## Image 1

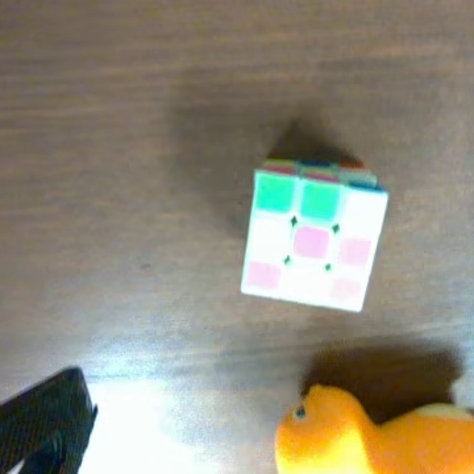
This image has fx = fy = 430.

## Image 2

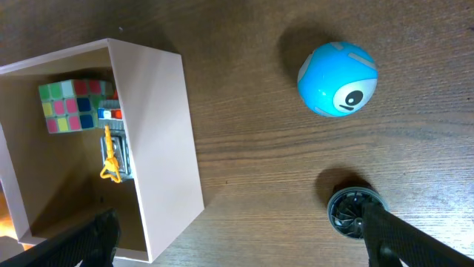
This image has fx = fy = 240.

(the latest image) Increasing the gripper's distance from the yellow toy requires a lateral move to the right.
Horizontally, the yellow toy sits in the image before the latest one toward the right.
